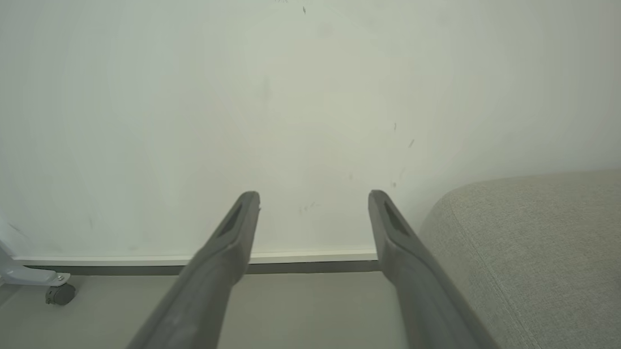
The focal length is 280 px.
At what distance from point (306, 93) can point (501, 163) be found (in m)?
0.400

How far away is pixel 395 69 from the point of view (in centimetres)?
47.4

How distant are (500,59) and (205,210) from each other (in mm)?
660

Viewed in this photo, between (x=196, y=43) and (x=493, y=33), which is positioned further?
(x=196, y=43)

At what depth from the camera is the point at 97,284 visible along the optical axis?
792 mm

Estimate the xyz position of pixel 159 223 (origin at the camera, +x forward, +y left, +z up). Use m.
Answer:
(0.701, 0.376, -0.123)

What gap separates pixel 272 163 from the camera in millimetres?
584

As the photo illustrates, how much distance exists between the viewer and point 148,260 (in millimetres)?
761

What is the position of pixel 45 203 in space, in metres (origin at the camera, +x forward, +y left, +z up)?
(0.717, 0.686, -0.074)

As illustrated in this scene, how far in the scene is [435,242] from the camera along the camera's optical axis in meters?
0.385

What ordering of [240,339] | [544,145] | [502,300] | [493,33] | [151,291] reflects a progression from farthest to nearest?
[151,291], [240,339], [544,145], [493,33], [502,300]

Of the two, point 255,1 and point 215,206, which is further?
point 215,206

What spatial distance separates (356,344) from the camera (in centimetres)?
53.4

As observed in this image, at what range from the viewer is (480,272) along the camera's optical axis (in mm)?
287

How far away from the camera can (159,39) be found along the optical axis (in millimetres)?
501

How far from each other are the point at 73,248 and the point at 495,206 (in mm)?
1032

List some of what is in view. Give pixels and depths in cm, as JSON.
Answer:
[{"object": "wheeled white stand leg", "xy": [24, 276], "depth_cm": 73.3}]

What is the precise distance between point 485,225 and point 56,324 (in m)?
0.993
